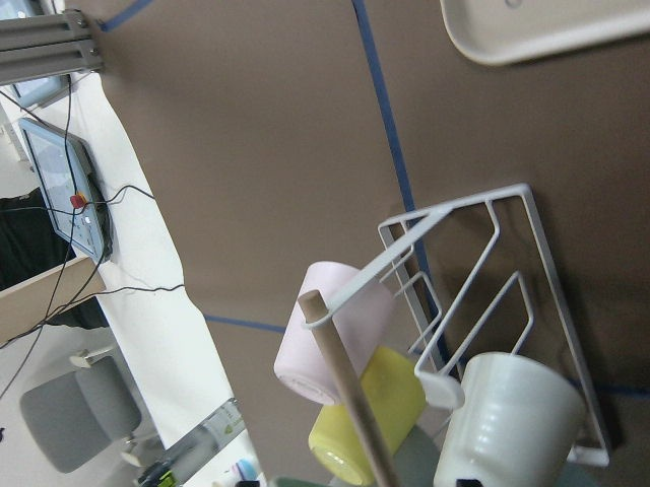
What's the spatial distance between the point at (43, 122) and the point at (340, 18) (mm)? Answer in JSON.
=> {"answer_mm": 891}
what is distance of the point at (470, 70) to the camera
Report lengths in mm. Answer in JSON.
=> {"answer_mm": 325}
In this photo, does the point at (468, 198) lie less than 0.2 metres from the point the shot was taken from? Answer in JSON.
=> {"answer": false}
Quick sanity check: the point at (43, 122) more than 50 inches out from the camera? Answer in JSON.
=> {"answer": false}
